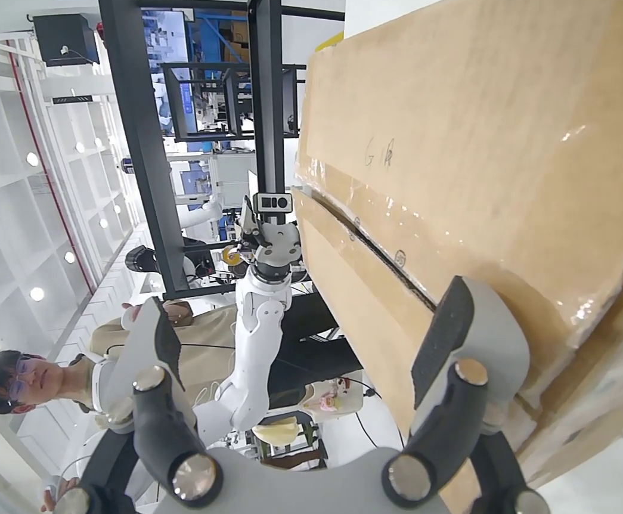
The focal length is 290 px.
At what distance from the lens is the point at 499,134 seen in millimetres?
97

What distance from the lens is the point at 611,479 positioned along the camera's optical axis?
0.193 m

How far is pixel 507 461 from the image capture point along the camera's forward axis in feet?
0.223

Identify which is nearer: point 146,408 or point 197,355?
point 146,408

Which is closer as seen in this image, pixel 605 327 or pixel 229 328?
pixel 605 327

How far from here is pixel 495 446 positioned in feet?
0.233

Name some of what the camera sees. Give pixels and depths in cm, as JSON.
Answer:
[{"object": "cardboard box", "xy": [480, 132], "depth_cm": 10.5}]

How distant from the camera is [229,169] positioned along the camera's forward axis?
10.782 ft

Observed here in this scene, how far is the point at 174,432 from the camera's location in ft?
0.214

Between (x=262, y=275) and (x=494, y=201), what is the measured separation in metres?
0.417

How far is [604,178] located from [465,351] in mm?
57

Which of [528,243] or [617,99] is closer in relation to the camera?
[617,99]

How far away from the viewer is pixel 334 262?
23.9 centimetres

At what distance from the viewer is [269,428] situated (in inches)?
47.98

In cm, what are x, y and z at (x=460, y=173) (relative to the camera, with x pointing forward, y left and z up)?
(11.1, -5.8, 3.2)

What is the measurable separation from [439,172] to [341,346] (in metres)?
0.863

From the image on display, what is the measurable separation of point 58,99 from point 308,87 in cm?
541.0

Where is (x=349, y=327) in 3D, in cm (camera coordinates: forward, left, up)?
(23.3, -2.9, -6.0)
